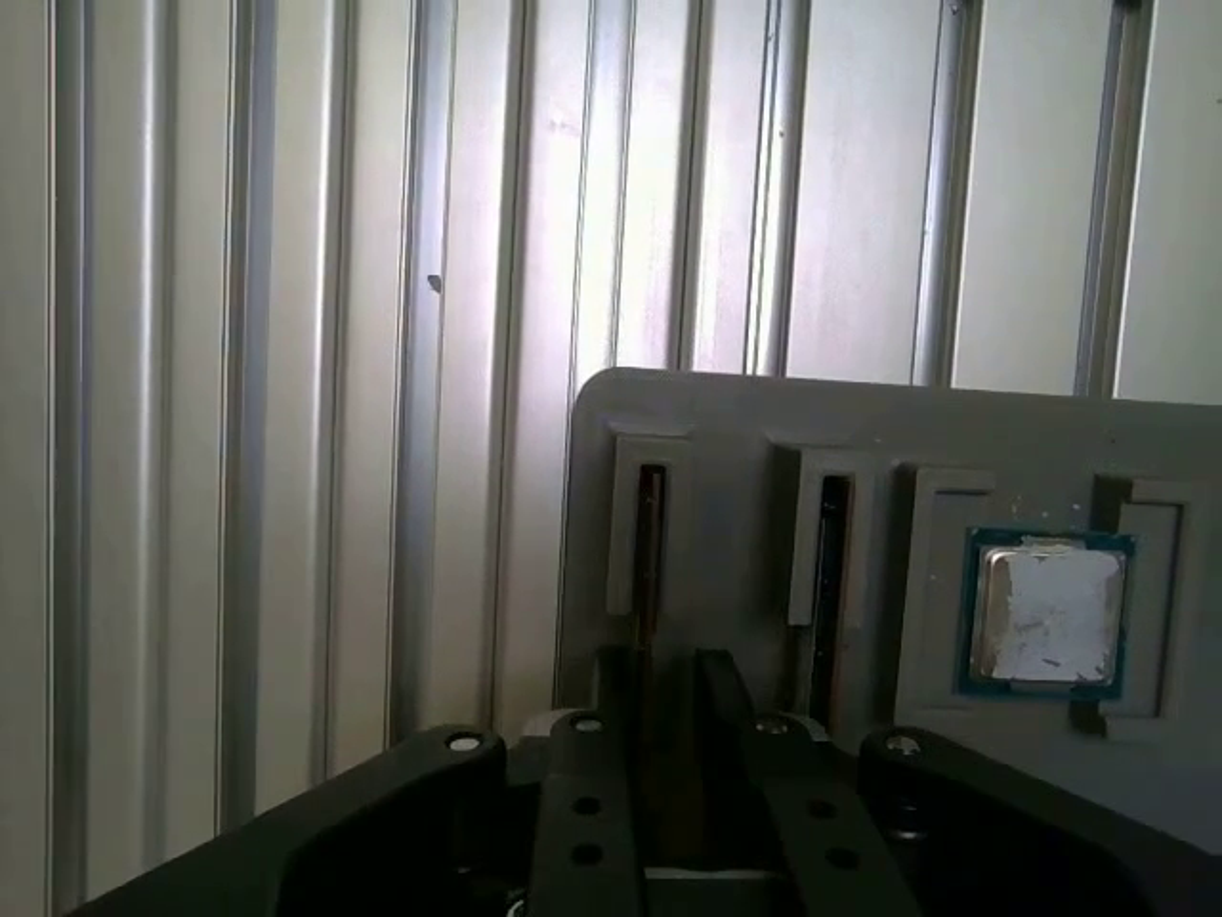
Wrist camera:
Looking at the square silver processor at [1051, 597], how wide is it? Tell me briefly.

My estimate is 3.1 cm.

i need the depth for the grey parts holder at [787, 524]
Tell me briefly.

It's about 16.0 cm away.

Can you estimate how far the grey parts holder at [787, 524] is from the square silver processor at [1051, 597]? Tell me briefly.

Roughly 5.8 cm in a straight line.

